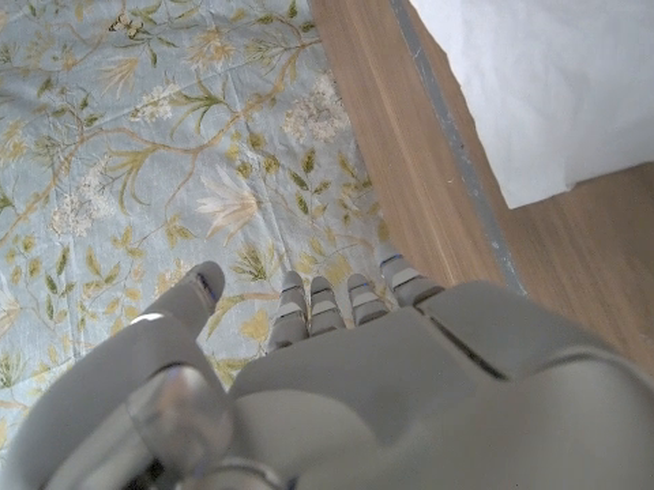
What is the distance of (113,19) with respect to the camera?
1.847 ft

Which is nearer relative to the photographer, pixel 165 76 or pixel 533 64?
pixel 533 64

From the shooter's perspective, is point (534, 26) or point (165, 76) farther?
point (165, 76)

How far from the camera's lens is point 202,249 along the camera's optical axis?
47.5 centimetres

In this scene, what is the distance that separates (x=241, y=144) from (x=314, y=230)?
0.620ft

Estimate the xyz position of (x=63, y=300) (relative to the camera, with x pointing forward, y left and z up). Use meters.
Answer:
(0.450, 0.445, -0.086)

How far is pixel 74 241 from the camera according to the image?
470 millimetres

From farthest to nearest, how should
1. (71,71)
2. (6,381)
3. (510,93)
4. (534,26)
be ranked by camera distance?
(71,71), (6,381), (510,93), (534,26)

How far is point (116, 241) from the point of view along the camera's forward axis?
47.3 cm

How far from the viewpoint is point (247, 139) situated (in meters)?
0.517

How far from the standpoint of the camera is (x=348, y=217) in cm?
49.9

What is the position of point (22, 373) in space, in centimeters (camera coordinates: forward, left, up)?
(42.4, 49.8, -19.4)

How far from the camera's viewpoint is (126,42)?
0.553 meters

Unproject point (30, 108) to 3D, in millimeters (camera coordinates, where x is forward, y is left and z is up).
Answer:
(519, 578, 246)

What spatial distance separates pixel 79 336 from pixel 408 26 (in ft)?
1.937

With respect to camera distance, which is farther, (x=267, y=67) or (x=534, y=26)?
(x=267, y=67)

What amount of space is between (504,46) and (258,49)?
1.631 ft

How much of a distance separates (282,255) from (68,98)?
0.509 meters

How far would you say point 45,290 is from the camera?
1.483 feet

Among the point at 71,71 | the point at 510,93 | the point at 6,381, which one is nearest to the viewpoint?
the point at 510,93

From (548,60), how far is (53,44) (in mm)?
817

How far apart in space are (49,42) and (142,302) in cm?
54.3

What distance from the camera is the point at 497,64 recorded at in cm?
18.5
